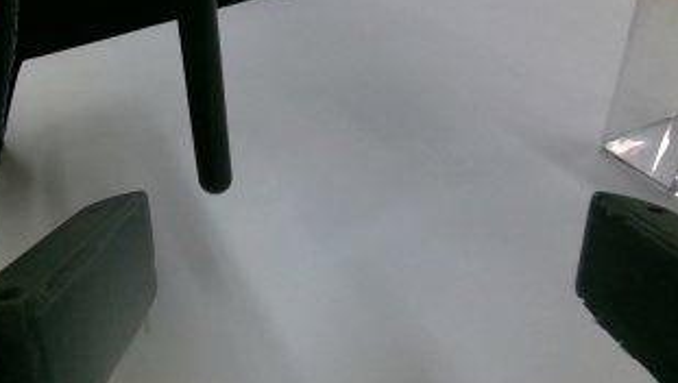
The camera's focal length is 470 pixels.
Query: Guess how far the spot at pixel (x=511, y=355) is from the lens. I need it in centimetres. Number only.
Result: 16.7
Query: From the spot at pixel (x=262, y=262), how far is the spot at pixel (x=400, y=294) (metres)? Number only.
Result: 0.064
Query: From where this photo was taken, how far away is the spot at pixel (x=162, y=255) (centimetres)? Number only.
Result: 22.5
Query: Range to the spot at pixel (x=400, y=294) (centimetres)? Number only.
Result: 19.2
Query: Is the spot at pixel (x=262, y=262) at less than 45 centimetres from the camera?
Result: Yes.
